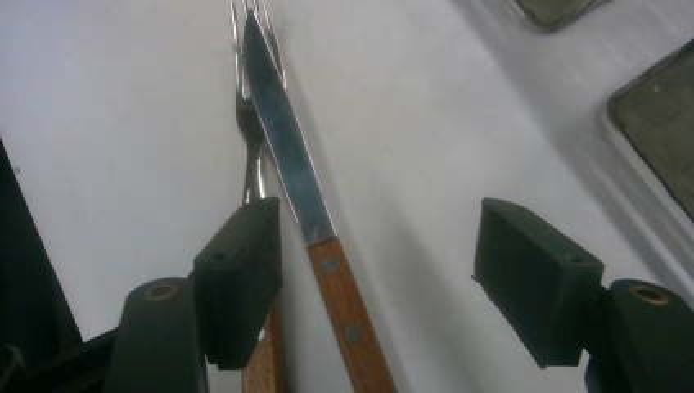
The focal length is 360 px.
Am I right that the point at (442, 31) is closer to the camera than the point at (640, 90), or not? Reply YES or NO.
NO

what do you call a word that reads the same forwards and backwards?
a palindrome

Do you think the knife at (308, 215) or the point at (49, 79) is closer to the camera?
knife at (308, 215)

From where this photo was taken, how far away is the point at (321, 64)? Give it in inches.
6.5

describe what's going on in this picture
a knife and a fork with wooden handles lie together on a pale surface, with the knife partly over the fork. two dark gripper fingers reach in from the bottom, and there's something clear with dark greenish patches at the upper right.

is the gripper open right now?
yes, there's a wide gap between its two fingers.

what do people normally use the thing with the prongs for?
picking up food to eat

